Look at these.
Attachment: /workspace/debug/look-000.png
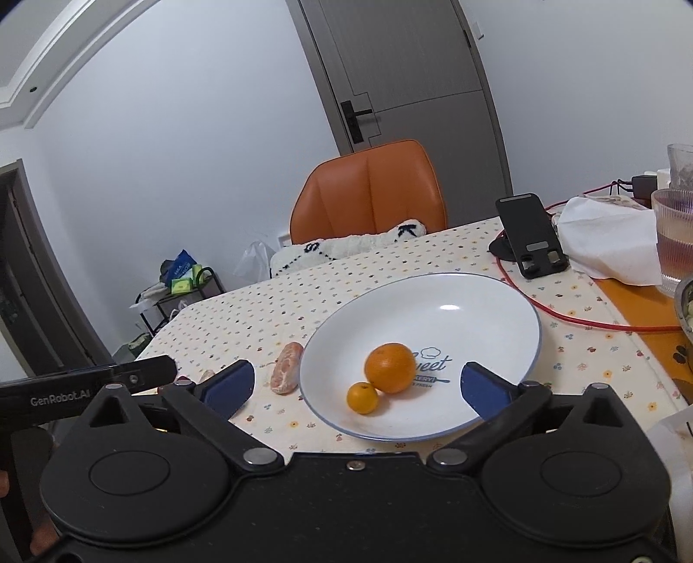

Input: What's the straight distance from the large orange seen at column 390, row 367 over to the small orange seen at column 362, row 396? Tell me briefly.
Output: 3.2 cm
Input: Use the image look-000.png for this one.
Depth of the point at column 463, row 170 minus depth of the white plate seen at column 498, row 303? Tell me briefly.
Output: The point at column 463, row 170 sits 133.4 cm further back.
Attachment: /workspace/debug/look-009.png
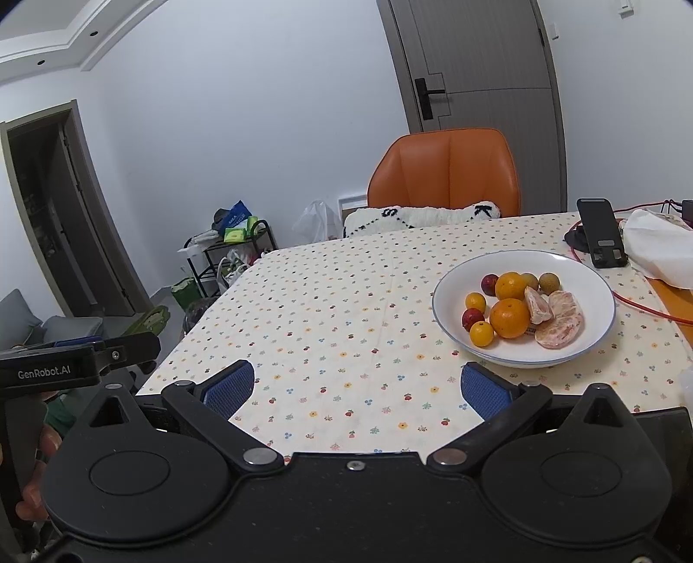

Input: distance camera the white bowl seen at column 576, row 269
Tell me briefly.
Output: I'd say 32.4 cm.
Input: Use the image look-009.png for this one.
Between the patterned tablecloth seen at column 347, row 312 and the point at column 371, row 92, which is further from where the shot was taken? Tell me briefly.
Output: The more distant is the point at column 371, row 92.
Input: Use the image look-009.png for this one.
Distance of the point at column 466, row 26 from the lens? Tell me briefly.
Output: Its depth is about 120.4 cm.
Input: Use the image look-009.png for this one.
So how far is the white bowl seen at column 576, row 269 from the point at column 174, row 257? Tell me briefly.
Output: About 271.0 cm, straight-line.
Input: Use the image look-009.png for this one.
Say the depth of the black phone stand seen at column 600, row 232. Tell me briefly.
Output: 37.5 cm from the camera.
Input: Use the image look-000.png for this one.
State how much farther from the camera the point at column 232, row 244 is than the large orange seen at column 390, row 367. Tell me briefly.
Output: The point at column 232, row 244 sits 163.0 cm further back.
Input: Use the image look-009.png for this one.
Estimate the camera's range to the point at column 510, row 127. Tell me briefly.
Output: Maybe 144.9 cm.
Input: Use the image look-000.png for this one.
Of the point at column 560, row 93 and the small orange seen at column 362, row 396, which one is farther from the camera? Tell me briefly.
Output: The point at column 560, row 93 sits farther back.
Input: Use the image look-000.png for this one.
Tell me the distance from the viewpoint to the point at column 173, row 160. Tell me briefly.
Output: 162.6 cm or so.
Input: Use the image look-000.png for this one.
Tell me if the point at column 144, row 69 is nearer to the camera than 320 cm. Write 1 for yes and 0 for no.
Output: 1
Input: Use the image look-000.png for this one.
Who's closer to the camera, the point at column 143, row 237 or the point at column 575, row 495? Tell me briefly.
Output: The point at column 575, row 495 is closer.
